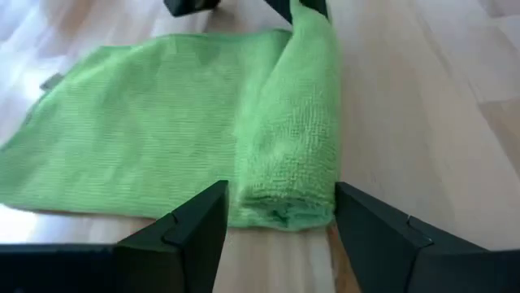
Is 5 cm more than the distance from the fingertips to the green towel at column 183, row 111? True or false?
false

